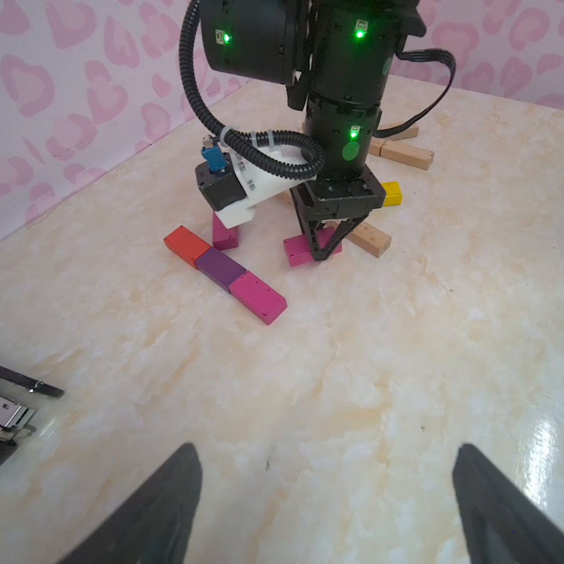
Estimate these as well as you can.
Input: how much to nudge the hand left or right for the orange block at (184, 241)
In cm, please.
Output: 17.4cm left
Input: Figure out whether the purple block at (218, 267) lies left or right of the hand.
Output: Left
Input: What distance along the pointing axis separates the jaws from the purple block at (218, 267), in cm?
Output: 26.6cm
